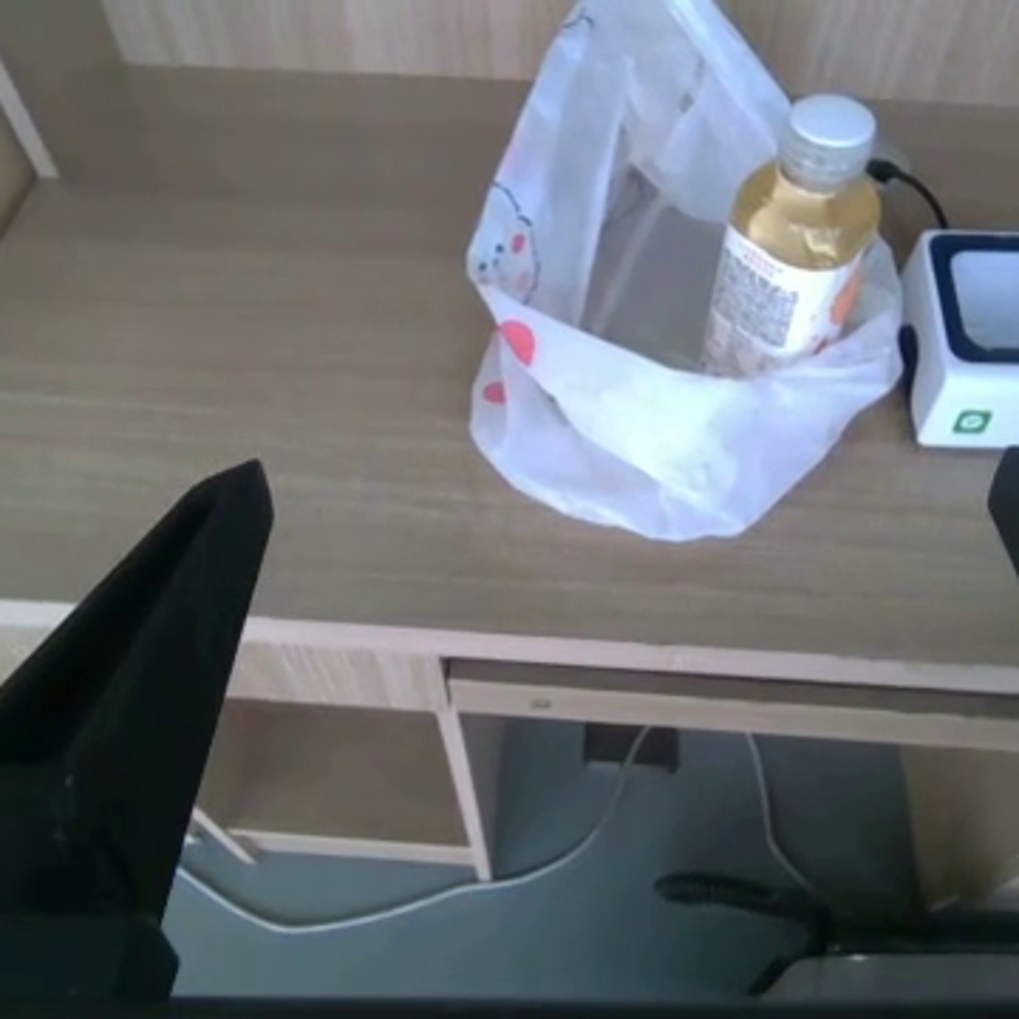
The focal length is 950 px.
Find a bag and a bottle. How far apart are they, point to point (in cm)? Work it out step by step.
Bag: at (663, 451), depth ≈ 43.2 cm
Bottle: at (808, 199), depth ≈ 40.7 cm
Gap across the image ≈ 12.2 cm
Depth gap = 43.2 - 40.7 = 2.5 cm
Total distance = √(gap across the image² + depth gap²) = √(12.2² + 2.5²) = 12.5 cm
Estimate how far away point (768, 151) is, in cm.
55.8
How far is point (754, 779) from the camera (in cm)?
112.4
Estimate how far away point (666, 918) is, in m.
1.037
